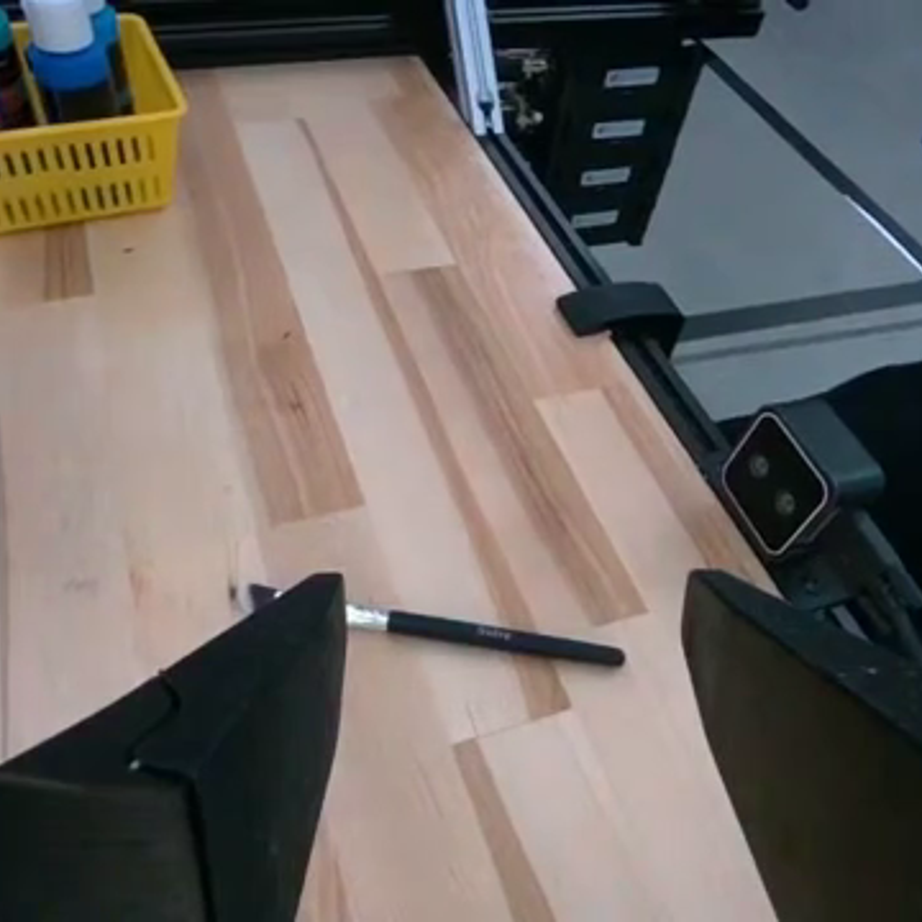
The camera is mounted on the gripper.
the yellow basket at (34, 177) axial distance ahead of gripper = 0.315 m
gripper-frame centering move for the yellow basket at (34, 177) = Left: 0.209 m and up: 0.052 m
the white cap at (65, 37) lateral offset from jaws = Left: 0.185 m
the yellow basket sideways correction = Left: 0.209 m
